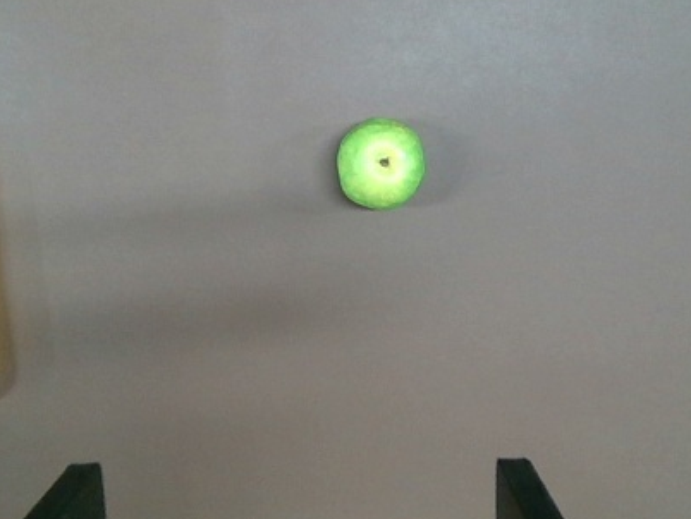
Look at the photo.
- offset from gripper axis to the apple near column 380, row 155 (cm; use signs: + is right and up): +4.4, +7.7
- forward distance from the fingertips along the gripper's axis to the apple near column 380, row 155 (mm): 394
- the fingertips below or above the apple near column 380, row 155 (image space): below
